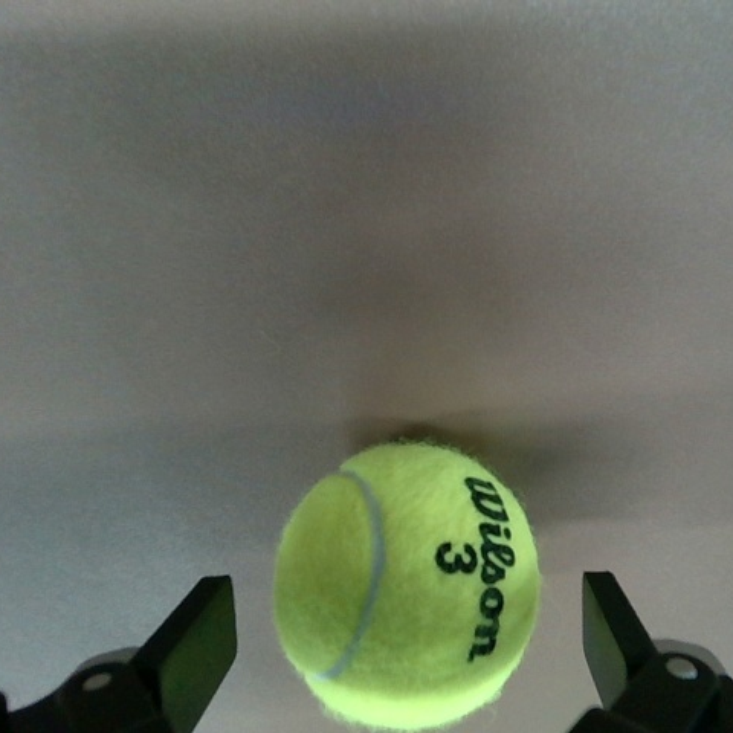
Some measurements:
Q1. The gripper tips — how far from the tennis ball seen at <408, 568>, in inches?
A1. 1.7 in from the fingertips.

